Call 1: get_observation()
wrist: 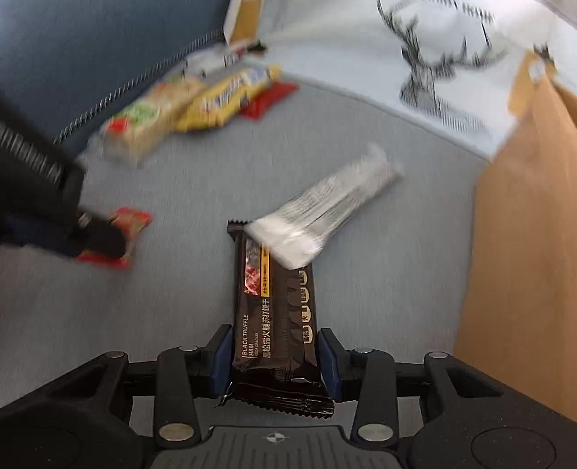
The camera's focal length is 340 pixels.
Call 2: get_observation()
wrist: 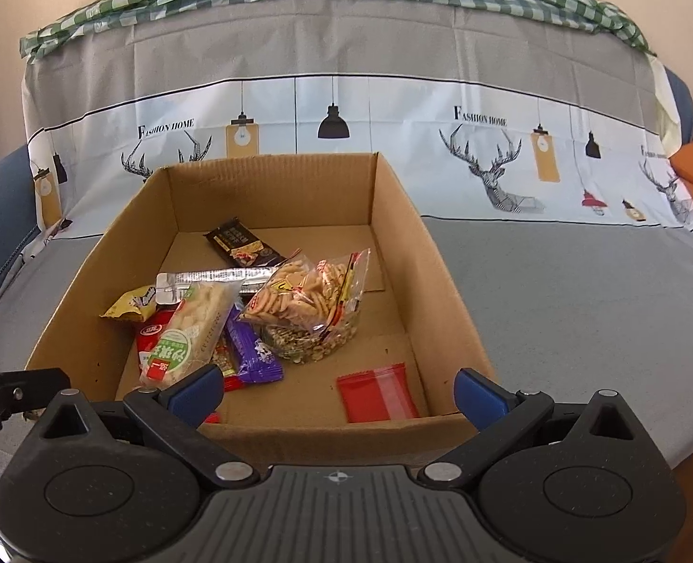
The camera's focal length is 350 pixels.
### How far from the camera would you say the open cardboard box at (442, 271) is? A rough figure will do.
233 millimetres

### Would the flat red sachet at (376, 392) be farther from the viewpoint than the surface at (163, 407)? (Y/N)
Y

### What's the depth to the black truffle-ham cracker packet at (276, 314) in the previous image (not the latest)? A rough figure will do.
132 millimetres

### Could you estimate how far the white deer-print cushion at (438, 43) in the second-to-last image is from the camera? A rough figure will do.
362 millimetres

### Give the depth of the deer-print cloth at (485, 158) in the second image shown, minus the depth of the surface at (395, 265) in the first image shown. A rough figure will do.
415 millimetres

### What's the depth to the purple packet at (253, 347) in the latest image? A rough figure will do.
279 millimetres

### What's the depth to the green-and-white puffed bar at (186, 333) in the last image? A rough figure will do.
260 millimetres

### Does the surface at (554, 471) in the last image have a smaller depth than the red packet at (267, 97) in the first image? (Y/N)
Y

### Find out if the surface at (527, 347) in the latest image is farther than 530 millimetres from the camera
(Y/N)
N

